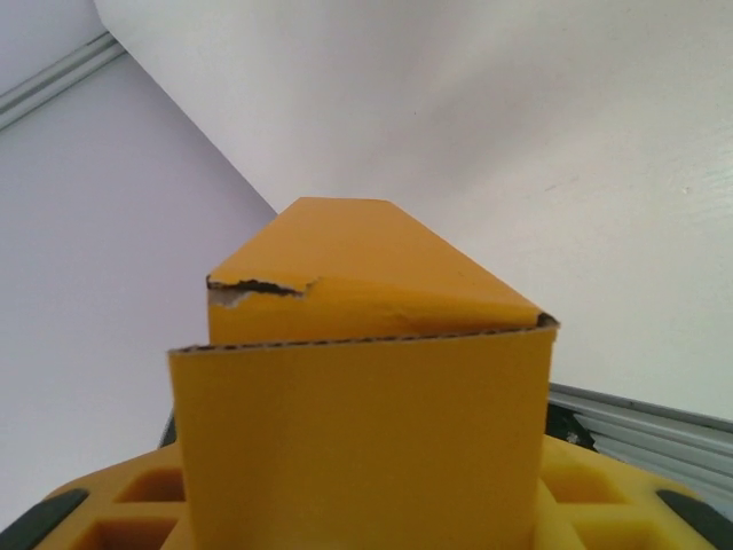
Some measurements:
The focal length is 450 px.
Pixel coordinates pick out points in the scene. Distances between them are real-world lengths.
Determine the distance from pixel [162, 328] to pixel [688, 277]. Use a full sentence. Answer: The real-world distance between pixel [162, 328] and pixel [688, 277] is approximately 0.702 m.
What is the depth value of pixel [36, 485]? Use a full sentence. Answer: The distance from the camera to pixel [36, 485] is 0.646 m.
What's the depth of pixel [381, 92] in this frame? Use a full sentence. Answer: In camera coordinates, pixel [381, 92] has a depth of 0.313 m.
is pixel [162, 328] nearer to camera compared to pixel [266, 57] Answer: no
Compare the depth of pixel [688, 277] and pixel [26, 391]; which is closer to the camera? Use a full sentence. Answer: Looking at pixel [688, 277] and pixel [26, 391], the camera sits closer to pixel [688, 277].
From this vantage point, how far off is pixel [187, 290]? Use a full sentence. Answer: The range from the camera to pixel [187, 290] is 0.735 m.
